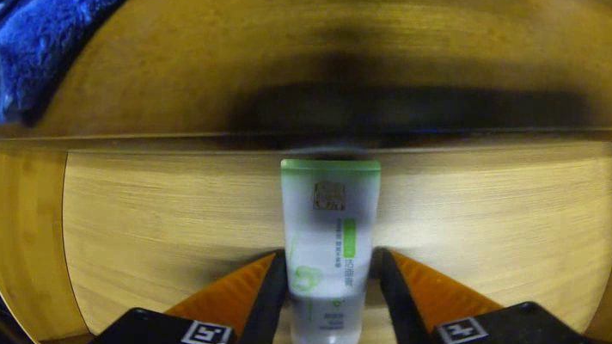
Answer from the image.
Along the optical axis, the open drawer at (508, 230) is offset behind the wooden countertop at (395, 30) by 10.0 centimetres.
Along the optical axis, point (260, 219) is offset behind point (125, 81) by 11.7 centimetres.
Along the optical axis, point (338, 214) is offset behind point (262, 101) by 7.7 centimetres.
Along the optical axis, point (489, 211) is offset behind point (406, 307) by 5.3 centimetres.
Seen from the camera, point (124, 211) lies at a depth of 17.8 centimetres.
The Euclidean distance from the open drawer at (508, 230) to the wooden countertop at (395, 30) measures 16.8 centimetres.
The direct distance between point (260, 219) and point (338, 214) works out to 6.1 centimetres.
